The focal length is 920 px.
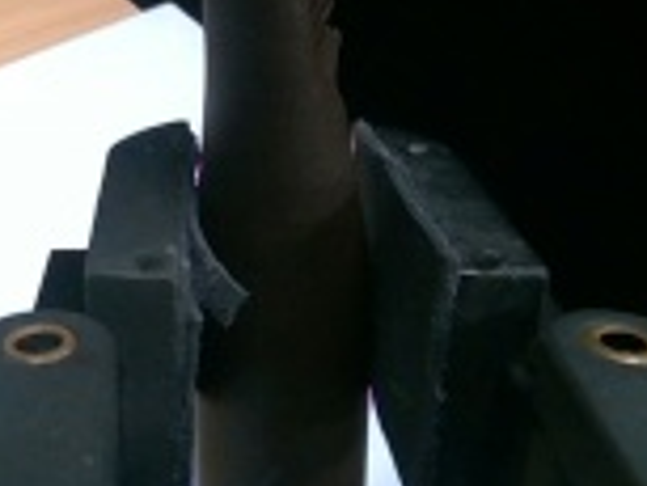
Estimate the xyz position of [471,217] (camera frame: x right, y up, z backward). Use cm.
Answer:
(1.3, 0.2, -8.8)

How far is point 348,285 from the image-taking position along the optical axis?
9.6cm

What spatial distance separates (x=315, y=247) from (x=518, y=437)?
0.084 ft

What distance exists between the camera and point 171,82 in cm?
49.9

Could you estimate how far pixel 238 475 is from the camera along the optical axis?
97 mm

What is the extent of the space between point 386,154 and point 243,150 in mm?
16

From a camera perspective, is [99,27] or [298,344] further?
[99,27]

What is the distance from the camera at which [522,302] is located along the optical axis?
81mm

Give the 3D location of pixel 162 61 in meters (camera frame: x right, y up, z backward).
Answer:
(-0.091, 0.103, -0.510)

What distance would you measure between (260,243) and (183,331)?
0.054 ft

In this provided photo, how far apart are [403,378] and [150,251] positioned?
0.028 metres

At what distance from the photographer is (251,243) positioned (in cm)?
9.2

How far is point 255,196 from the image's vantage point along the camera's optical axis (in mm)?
91

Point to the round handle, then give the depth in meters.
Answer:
(276,382), 0.094 meters

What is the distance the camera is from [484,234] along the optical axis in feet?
0.278

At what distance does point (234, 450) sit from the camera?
3.79 inches

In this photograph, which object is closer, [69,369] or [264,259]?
[69,369]

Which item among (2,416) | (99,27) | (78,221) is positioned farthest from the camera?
(99,27)
